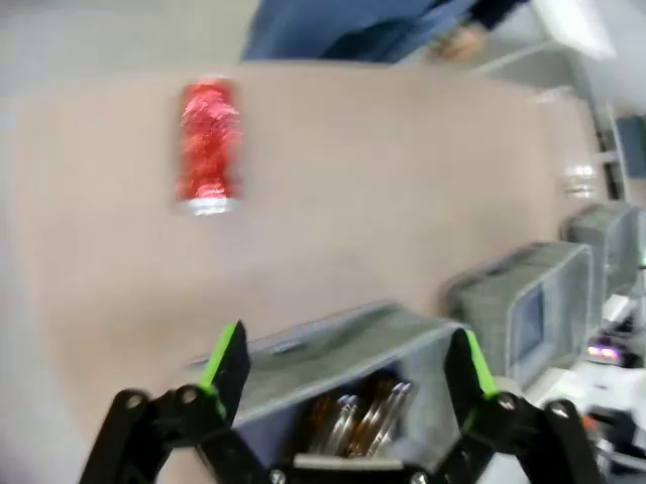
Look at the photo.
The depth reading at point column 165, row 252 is 341 mm.
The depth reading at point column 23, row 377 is 263 mm.
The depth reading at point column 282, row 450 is 364 mm.
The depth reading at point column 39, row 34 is 923 mm.
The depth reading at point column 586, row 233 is 576 mm.
